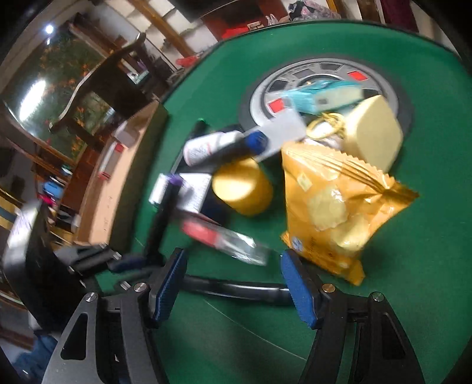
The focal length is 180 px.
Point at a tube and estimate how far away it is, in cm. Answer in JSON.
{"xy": [224, 239], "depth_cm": 13.2}
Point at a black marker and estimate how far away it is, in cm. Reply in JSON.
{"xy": [236, 291], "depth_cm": 12.2}
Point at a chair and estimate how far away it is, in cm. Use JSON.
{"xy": [103, 86], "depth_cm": 35.7}
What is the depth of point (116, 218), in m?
0.220
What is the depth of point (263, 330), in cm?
10.8
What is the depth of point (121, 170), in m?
0.334
